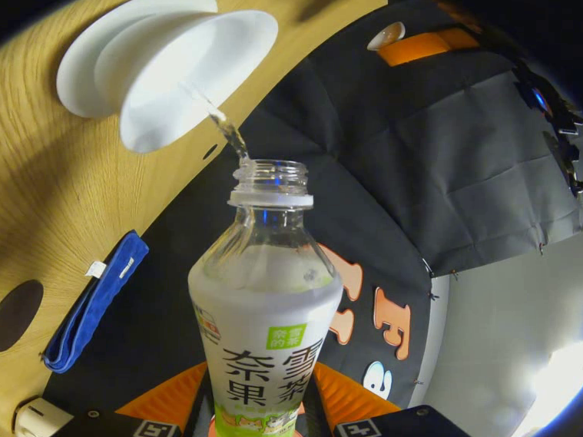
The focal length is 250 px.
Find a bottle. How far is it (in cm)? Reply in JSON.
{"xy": [265, 283], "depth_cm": 6.7}
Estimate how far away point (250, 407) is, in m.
0.084
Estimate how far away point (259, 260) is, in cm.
7.1
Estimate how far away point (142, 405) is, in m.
0.075
